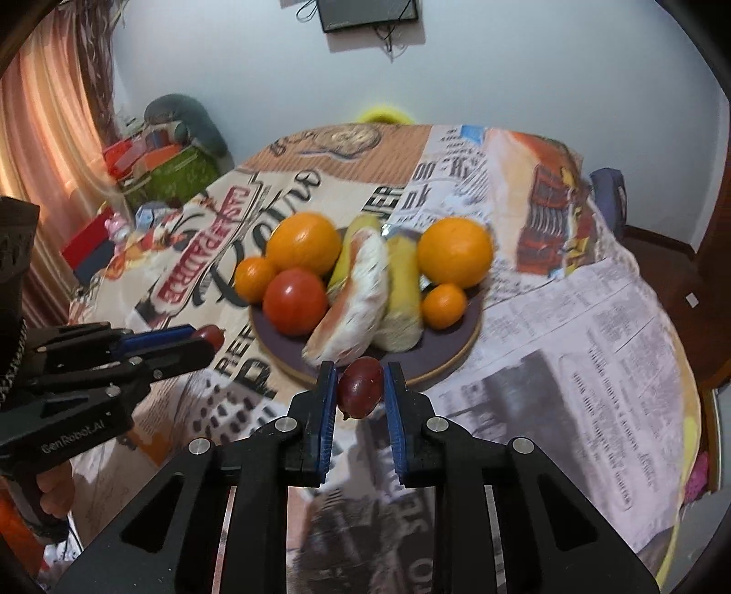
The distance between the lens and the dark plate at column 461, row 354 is 0.18 m.
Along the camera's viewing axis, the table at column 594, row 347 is 0.16 m out.
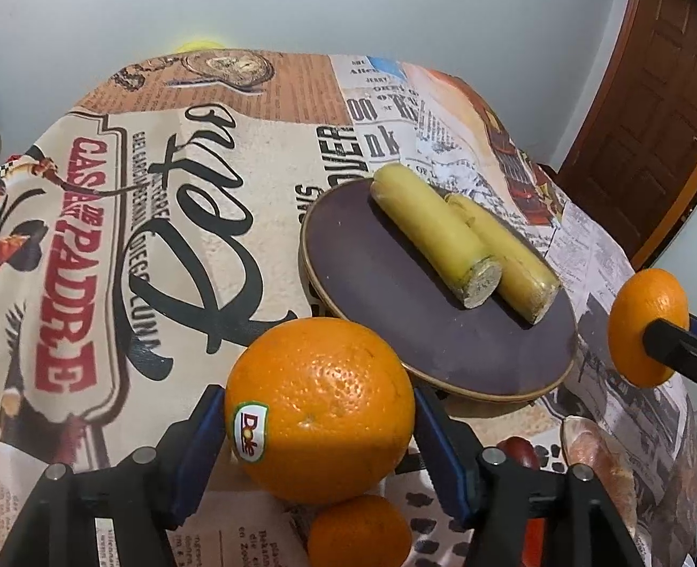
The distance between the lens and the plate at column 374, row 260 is 0.20 m.
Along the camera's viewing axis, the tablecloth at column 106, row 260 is 0.17 m out.
